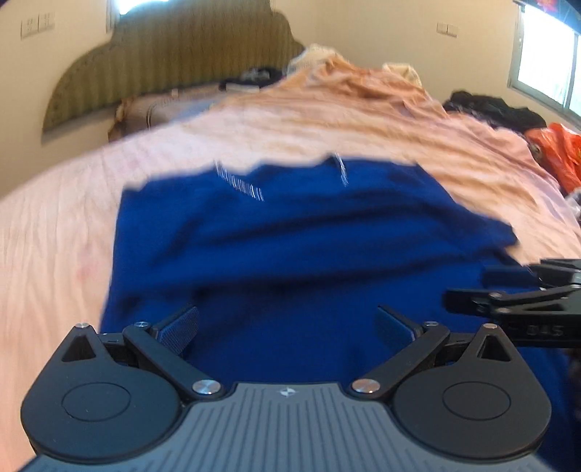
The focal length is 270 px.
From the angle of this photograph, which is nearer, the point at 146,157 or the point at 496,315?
the point at 496,315

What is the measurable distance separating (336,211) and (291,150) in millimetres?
205

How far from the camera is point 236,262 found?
7.70 inches

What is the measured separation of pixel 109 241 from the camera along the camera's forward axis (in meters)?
0.22

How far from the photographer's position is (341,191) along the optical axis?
29.1 cm

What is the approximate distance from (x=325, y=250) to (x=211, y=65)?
1.60 metres

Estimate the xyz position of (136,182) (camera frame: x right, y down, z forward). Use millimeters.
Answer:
(-197, -79, 313)

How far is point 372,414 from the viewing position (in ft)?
0.16

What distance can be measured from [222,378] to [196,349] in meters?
0.03

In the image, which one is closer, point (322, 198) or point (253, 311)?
point (253, 311)

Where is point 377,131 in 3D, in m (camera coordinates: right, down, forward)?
(0.196, -0.241, 0.535)

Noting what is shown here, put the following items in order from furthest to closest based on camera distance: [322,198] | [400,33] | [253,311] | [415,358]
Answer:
[400,33]
[322,198]
[253,311]
[415,358]

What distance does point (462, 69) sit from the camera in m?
1.45

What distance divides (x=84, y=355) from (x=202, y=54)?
1659 mm

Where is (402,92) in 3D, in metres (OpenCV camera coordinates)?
(0.398, -0.520, 0.777)

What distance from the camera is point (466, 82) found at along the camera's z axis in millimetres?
1485

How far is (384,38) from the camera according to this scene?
165.5cm

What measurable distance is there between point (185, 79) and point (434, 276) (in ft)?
5.09

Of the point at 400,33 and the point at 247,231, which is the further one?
the point at 400,33

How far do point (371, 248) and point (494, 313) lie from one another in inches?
4.70

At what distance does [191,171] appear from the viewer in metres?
0.34

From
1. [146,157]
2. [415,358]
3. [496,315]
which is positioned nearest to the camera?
[415,358]

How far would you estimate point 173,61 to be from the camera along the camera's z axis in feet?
3.67
